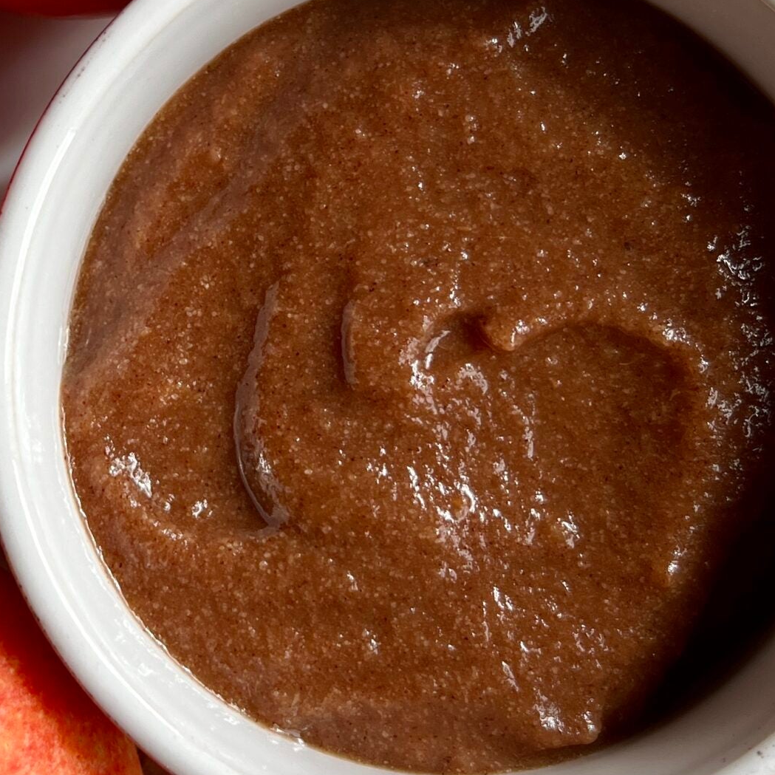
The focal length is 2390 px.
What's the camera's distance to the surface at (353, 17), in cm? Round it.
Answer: 22
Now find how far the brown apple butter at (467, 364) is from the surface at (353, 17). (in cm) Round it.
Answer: 3
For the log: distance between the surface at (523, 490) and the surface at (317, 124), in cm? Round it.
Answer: 4
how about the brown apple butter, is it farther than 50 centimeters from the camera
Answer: No.
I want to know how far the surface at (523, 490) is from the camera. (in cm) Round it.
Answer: 22
